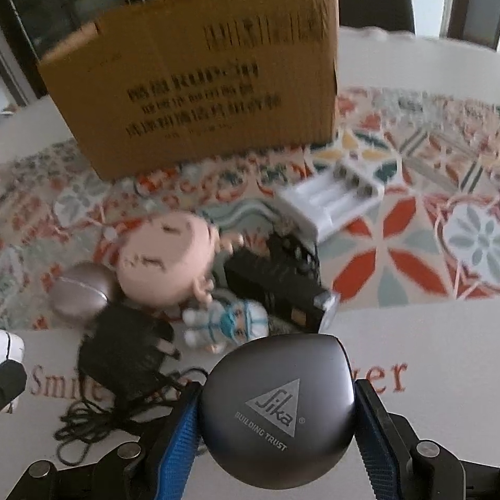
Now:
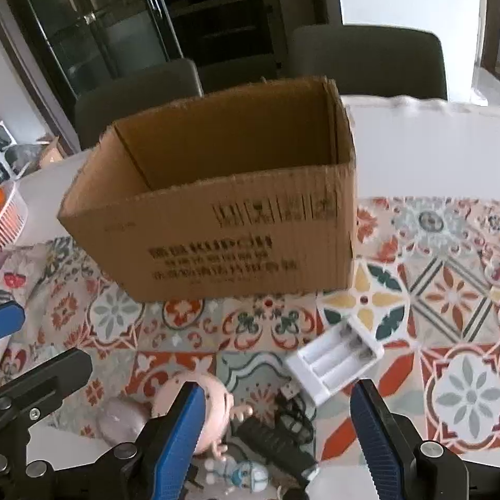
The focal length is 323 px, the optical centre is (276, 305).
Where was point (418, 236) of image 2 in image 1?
[399, 114]
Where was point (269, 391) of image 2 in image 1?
[259, 235]
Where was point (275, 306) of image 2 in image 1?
[259, 163]
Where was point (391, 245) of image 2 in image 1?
[373, 118]
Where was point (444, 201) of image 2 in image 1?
[421, 94]
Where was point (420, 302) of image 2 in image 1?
[412, 158]
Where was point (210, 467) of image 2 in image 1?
[190, 320]
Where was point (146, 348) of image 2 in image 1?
[114, 219]
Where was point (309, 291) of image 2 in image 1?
[295, 147]
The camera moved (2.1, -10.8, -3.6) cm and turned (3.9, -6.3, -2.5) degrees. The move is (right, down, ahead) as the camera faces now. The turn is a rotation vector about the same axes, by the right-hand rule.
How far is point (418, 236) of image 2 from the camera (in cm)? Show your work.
Match in image 1: (399, 114)
Lens distortion: too large to triangulate
Depth by eye ~ 32.1 cm
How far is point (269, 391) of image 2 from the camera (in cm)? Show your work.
Match in image 1: (259, 235)
Lens distortion: small
Without the rotation = (259, 235) rotated by (-3.9, 6.3, 2.5) degrees = (297, 258)
Parallax in y = 258 - 391 = -133 px
Pixels from centre = 258 - 305 = -47 px
Depth = (focal length * move down - pixels from centre * move ahead) / parallax = (323 * (-10.8) - (-47) * (-3.6)) / (-133) = (-3488.4 - 169.2) / (-133) = -3657.6 / (-133) = 27.5 cm
